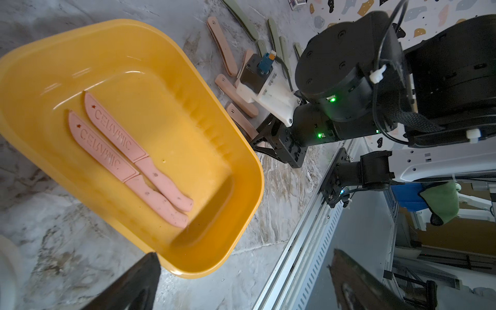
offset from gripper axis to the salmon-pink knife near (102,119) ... 157 mm to the left; 39 mm up
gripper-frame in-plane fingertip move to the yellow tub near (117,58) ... 142 mm to the left; 96 mm up
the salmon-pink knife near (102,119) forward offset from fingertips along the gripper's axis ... 128 mm
